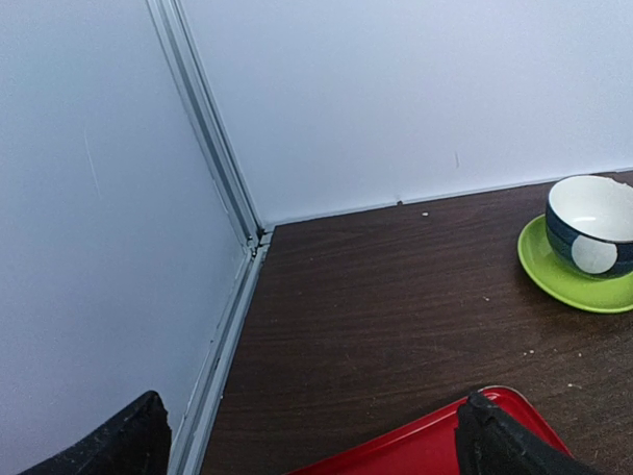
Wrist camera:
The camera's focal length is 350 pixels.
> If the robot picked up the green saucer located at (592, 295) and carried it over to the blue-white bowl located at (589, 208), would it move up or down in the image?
up
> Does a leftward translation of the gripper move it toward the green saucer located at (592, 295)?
no
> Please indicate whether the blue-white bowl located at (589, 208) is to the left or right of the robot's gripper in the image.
right
